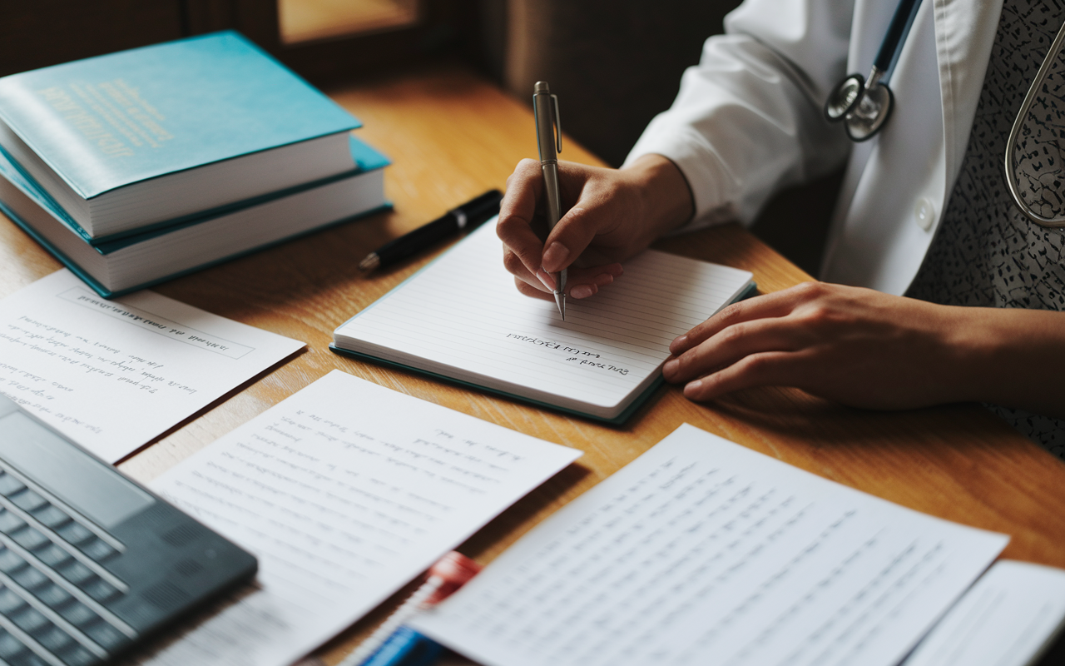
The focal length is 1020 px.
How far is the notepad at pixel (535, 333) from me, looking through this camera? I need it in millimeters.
537

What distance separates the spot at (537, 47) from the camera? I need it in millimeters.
836

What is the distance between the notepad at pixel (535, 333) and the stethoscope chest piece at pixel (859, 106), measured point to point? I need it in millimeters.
276

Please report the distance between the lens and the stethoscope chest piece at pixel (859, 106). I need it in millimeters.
649

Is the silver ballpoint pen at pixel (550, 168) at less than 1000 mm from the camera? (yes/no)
Yes.

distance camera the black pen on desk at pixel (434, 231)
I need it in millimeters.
630

